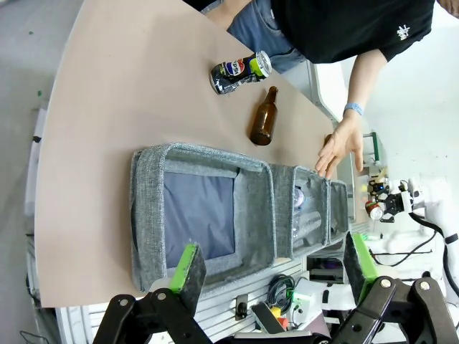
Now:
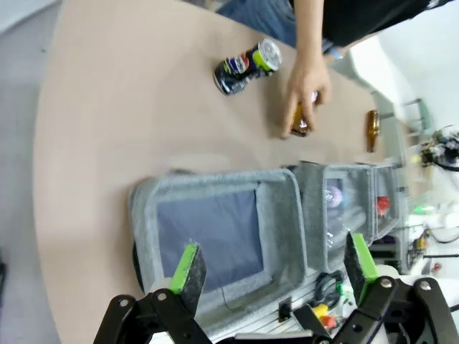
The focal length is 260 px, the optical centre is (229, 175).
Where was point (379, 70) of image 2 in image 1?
[339, 102]
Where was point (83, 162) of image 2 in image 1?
[95, 120]
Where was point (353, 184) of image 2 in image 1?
[311, 193]
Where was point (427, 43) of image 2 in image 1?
[387, 84]
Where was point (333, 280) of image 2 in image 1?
[284, 286]
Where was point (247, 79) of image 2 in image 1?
[239, 82]
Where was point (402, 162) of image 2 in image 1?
[352, 189]
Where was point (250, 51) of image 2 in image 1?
[247, 58]
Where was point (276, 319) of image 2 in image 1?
[233, 317]
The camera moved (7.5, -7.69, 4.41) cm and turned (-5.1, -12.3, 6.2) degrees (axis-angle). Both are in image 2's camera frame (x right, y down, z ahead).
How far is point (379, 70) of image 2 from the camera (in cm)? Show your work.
Same point in image 1: (339, 102)
Lens distortion: too large to triangulate
Depth by eye ~ 122.3 cm
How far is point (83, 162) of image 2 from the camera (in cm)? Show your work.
Same point in image 1: (95, 120)
Lens distortion: too large to triangulate
Depth by eye ~ 32.5 cm
